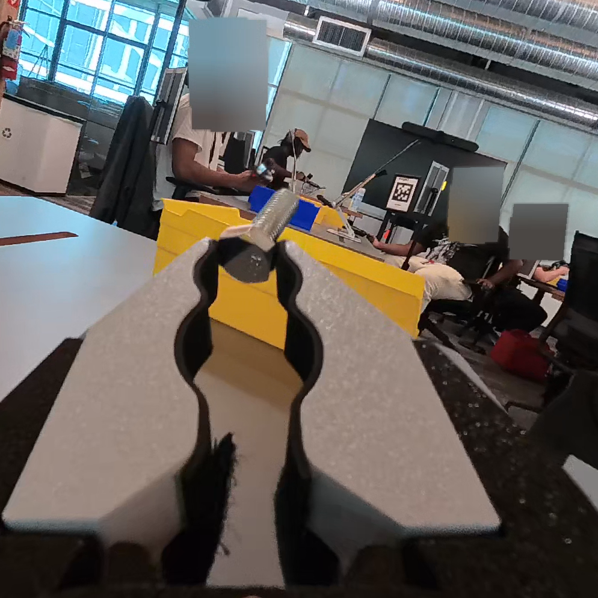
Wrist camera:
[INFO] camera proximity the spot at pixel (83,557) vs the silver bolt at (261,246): The spot at pixel (83,557).
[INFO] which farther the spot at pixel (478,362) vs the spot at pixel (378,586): The spot at pixel (478,362).
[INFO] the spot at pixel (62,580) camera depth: 2.2 in.
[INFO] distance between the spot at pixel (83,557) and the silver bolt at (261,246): 3.6 in.
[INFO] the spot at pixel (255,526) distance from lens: 9.2 in.
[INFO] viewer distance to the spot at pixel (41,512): 2.4 in.
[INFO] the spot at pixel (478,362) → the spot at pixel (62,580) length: 166.1 in.
